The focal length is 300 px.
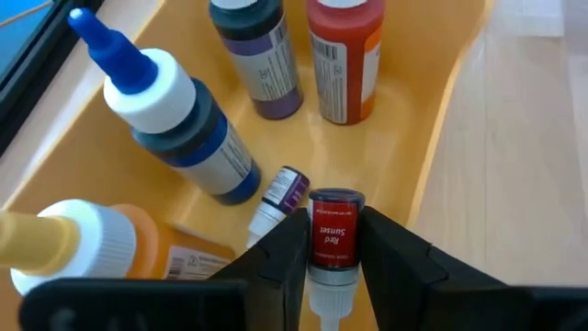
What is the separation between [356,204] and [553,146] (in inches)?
5.92

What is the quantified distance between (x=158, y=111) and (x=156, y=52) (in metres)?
0.021

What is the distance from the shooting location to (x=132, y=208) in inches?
3.96

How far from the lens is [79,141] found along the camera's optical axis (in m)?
0.122

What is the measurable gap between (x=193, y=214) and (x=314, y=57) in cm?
11.4

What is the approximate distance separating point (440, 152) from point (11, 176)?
0.969 ft

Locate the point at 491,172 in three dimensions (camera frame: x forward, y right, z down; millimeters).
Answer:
(167, 110, 2)

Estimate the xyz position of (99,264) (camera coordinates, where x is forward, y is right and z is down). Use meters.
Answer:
(0.079, -0.053, 0.026)

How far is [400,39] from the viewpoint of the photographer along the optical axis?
167 millimetres

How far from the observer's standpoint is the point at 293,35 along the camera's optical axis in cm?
19.3

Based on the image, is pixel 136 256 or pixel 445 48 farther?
pixel 445 48

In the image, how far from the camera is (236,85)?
201mm

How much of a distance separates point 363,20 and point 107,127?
12.0 centimetres

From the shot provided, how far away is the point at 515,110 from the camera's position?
180 millimetres

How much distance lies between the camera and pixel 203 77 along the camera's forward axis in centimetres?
17.5

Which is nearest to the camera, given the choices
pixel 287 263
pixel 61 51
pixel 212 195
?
pixel 287 263

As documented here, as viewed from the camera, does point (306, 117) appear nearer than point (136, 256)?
No

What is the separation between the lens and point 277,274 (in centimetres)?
6.0

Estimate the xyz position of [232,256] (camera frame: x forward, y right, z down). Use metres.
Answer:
(0.161, -0.035, 0.047)

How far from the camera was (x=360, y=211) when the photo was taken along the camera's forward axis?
0.312ft

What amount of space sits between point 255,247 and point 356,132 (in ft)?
0.426

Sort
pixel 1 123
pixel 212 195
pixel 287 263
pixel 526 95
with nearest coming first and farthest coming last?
pixel 287 263
pixel 212 195
pixel 526 95
pixel 1 123

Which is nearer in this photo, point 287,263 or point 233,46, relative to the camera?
point 287,263
